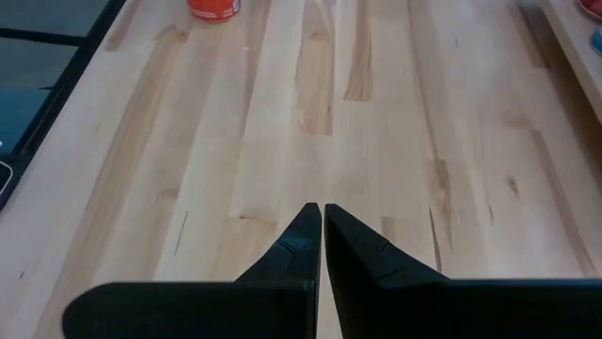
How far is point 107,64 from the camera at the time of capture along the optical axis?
33.8 centimetres

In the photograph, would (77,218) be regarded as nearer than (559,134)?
Yes

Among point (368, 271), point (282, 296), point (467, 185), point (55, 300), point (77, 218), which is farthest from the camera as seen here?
point (467, 185)

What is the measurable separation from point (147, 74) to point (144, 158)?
4.29 inches

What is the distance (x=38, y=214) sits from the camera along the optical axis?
251mm

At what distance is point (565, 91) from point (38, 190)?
548 mm

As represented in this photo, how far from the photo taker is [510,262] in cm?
24.9

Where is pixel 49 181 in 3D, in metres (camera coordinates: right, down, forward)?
(-0.219, 0.013, 0.266)

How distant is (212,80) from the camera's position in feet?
1.091

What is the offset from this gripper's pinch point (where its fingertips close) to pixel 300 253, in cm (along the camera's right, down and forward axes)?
(-1.0, 0.1, -4.0)

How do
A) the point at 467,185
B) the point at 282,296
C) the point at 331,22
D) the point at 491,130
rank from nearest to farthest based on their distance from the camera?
the point at 282,296 → the point at 467,185 → the point at 491,130 → the point at 331,22

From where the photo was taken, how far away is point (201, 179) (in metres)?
0.273

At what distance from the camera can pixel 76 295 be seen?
0.730 ft

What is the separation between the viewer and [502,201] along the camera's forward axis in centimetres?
27.6

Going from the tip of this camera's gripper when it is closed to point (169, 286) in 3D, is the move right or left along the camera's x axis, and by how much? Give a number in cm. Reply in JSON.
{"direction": "left", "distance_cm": 2.5}

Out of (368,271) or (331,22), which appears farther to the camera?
(331,22)

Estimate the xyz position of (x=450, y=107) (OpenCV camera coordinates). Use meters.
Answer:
(0.163, -0.063, 0.328)

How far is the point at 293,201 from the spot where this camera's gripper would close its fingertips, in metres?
0.159

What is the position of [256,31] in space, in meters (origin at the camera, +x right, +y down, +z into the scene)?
(-0.053, -0.165, 0.376)

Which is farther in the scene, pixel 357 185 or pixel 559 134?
pixel 559 134

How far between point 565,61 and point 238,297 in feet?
1.628

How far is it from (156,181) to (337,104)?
7.54 inches

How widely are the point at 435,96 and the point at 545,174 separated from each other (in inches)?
5.08

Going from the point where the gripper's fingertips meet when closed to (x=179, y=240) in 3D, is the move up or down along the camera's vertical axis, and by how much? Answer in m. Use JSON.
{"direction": "down", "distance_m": 0.041}

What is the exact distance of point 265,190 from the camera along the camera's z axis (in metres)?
0.271

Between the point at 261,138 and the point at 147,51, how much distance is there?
0.183 meters

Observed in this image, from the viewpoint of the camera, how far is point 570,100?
0.341 meters
